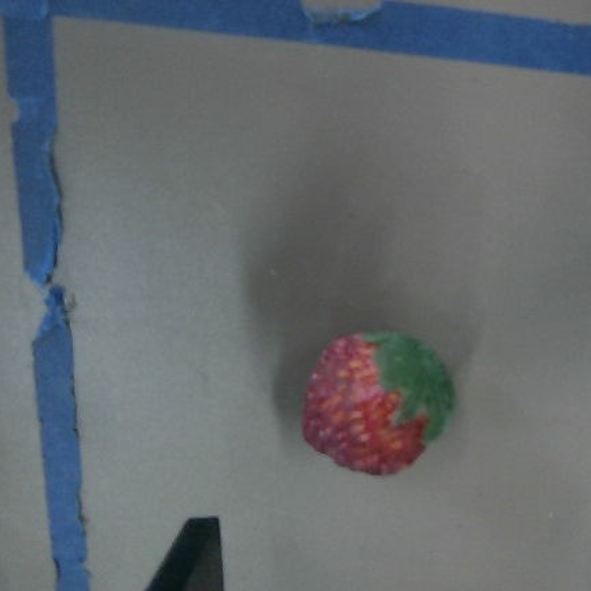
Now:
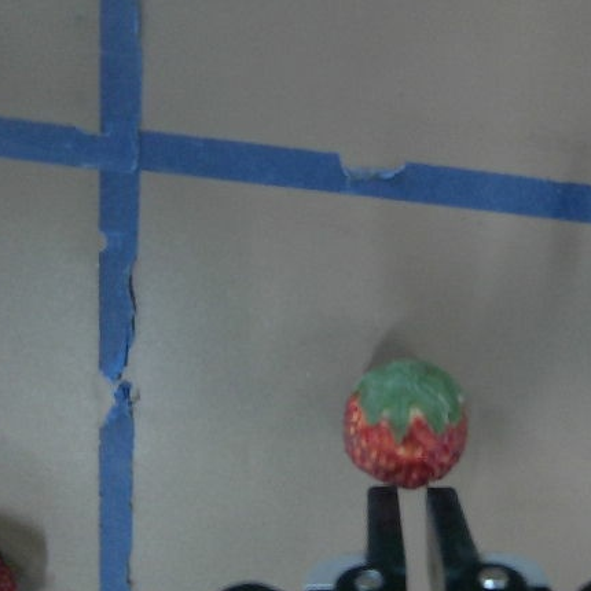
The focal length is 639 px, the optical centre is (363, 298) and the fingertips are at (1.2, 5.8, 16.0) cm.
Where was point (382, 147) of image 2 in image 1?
out of view
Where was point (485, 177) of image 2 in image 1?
[480, 19]
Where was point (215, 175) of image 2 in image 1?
[145, 20]
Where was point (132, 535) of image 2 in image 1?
[81, 466]
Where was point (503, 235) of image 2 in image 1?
[502, 95]
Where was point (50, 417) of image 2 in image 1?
out of view
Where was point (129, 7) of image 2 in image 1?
out of view
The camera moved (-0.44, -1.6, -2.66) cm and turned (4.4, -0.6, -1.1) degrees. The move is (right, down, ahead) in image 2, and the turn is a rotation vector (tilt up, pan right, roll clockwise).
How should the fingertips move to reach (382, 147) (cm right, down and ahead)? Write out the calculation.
In image 1: out of view, so can't triangulate
Estimated depth ≈ 15.7 cm
Right of the camera = (x - centre x) * depth / focal length = (382 - 363) * 15.7 / 639 = 0.5 cm
Down from the camera = (y - centre y) * depth / focal length = (147 - 298) * 15.7 / 639 = -3.7 cm
Offset = (right, down, depth) - fingertips = (0.5, -3.7, 15.7) - (1.2, 5.8, 16.0) = (-0.7, -9.5, -0.3) cm
Between the fingers? no
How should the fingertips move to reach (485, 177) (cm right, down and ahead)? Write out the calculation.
In image 1: (480, 19)
Lens distortion: small
With the camera's turn undone = (480, 19) rotated by (-4.4, 0.6, 1.1) degrees = (488, 77)
Shift in y = 77 - 177 = -100 px
Pixels from centre = 77 - 298 = -221 px
Depth = (focal length * move down - pixels from centre * move ahead) / shift = (639 * (-1.6) - (-221) * (-2.66)) / (-100) = (-1022.4 - 587.86) / (-100) = -1610.26 / (-100) = 16.1 cm
Right of the camera = (x - centre x) * depth / focal length = (485 - 363) * 16.1 / 639 = 3.1 cm
Down from the camera = (y - centre y) * depth / focal length = (177 - 298) * 16.1 / 639 = -3.0 cm
Offset = (right, down, depth) - fingertips = (3.1, -3.0, 16.1) - (1.2, 5.8, 16.0) = (1.9, -8.8, 0.1) cm
Between the fingers? no
